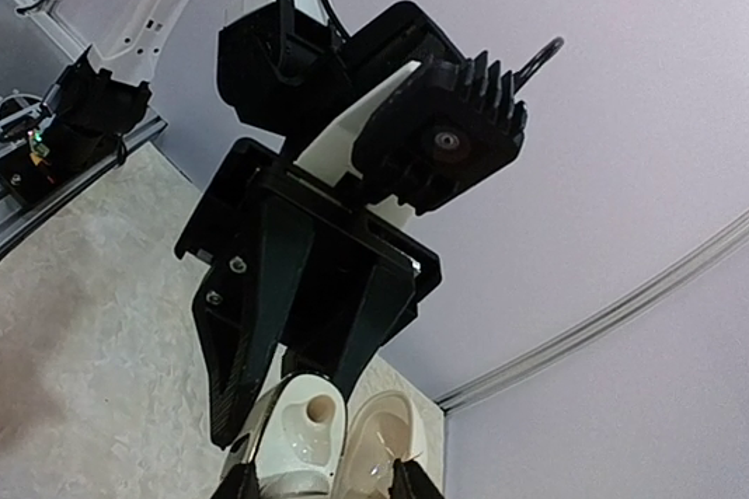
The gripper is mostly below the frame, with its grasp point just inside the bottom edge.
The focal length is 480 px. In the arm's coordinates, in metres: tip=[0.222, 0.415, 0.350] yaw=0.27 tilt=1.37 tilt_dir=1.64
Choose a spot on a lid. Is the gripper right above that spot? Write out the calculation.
Lid: at (387, 432)
Spot straight below the gripper: (306, 489)
Error right in the image ≈ 0.017 m
Error up in the image ≈ 0.016 m
Image right, in the arm's axes = (cos(yaw), sin(yaw)) = (cos(0.27), sin(0.27)) = (0.964, 0.267)
Image up, in the arm's axes = (-sin(yaw), cos(yaw)) = (-0.267, 0.964)
Move = error right × image right + error up × image up = 0.017 × (0.964, 0.267) + 0.016 × (-0.267, 0.964) = (0.012, 0.020) m
Goal = tip + move = (0.222, 0.415) + (0.012, 0.020) = (0.234, 0.435) m
Length of the move = √(0.012² + 0.020²) = 0.023 m
Lined up (within 0.02 m)? 0.023 ≥ 0.02, so no
